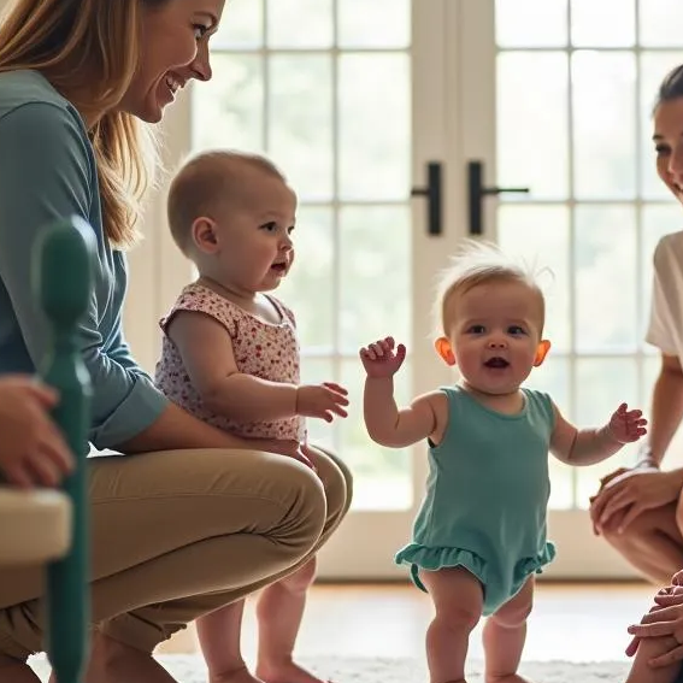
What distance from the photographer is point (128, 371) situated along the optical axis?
2256 millimetres

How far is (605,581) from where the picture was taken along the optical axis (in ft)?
15.0

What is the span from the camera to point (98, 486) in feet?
7.14

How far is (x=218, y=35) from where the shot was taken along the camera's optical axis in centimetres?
479

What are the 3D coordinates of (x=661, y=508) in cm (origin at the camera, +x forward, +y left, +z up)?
(285, -57, -30)

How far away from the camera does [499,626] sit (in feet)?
8.25

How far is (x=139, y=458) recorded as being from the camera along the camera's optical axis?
86.8 inches

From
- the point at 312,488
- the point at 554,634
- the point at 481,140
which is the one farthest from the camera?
the point at 481,140

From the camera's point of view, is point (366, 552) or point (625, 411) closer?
point (625, 411)

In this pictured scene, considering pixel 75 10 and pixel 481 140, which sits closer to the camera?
pixel 75 10

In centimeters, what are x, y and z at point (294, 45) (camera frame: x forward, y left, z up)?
(476, 14, 87)

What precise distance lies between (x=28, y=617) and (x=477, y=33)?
9.54ft

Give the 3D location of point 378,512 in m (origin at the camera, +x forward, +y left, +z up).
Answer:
(4.70, -0.11, -0.50)

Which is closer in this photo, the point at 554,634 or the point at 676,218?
the point at 554,634

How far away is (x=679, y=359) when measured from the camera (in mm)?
3162

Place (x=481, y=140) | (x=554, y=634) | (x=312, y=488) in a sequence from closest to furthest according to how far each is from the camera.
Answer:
(x=312, y=488)
(x=554, y=634)
(x=481, y=140)

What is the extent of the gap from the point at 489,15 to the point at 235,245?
2.35 metres

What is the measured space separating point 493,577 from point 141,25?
38.2 inches

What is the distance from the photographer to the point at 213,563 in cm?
224

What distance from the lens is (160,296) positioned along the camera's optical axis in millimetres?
4713

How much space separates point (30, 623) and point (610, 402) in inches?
112

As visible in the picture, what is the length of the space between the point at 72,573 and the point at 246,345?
1.00 m

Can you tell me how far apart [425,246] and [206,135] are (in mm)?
731
